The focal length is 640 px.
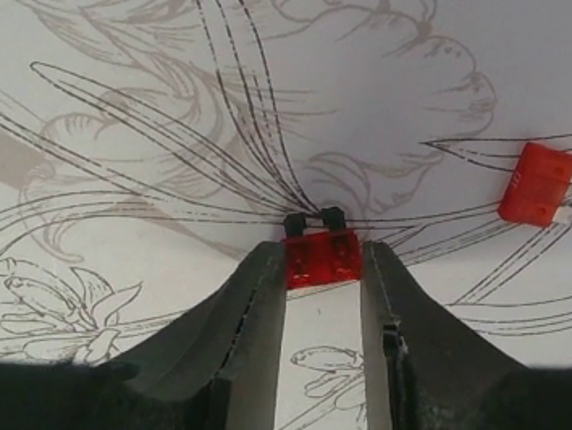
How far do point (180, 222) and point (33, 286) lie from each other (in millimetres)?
40

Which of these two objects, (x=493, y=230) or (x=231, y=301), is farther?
(x=493, y=230)

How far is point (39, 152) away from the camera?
144 millimetres

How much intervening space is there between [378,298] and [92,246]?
7.7 centimetres

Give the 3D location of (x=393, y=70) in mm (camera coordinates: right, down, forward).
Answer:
(23, -31, 135)

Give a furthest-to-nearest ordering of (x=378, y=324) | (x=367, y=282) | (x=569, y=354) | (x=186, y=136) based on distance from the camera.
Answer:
1. (x=569, y=354)
2. (x=186, y=136)
3. (x=367, y=282)
4. (x=378, y=324)

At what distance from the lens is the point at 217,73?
13.6 centimetres

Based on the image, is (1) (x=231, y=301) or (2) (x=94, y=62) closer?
(1) (x=231, y=301)

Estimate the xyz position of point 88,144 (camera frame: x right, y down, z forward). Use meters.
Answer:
(-0.044, -0.016, 0.143)

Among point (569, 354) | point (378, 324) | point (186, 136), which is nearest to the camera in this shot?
point (378, 324)

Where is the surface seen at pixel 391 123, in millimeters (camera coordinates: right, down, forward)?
(24, -20, 140)

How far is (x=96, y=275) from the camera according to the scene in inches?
6.17

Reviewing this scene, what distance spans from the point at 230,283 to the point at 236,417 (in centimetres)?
4.3

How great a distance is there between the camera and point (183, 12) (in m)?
0.131

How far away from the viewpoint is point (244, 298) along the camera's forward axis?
0.105m

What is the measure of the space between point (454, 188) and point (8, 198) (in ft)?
0.336

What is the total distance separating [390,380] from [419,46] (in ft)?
0.264

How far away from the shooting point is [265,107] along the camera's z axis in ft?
0.455

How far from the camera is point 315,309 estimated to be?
16.0cm

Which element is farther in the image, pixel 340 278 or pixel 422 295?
pixel 340 278

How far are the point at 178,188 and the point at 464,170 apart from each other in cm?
6.6

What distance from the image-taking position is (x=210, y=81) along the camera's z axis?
137 mm

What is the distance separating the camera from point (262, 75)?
13.6cm
